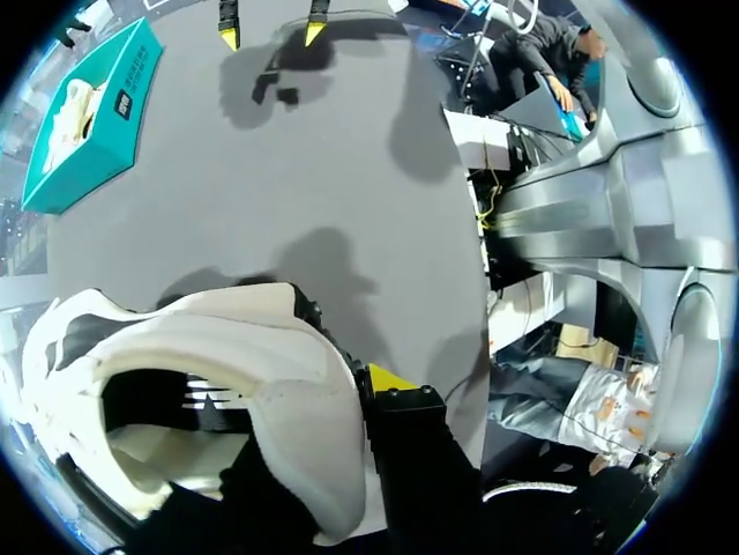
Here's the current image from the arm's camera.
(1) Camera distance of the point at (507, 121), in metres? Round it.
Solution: 0.71 m.
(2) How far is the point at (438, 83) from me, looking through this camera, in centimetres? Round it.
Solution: 123 cm.
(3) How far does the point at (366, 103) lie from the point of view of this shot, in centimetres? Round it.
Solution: 36 cm.
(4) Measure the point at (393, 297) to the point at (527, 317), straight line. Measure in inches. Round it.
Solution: 27 in.
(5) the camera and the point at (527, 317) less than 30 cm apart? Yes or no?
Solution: No.
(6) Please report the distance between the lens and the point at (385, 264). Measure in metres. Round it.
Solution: 0.38 m.
